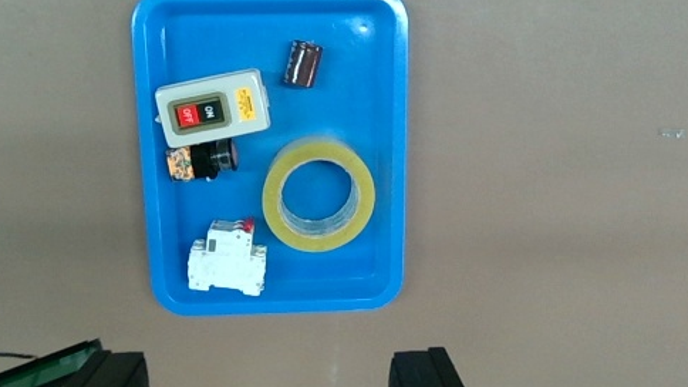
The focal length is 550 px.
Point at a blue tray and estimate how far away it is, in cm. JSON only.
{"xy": [194, 33], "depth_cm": 54.8}
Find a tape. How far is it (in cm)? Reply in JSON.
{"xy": [323, 235], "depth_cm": 55.8}
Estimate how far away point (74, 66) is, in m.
0.551
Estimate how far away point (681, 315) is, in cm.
63.9
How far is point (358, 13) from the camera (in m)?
0.548
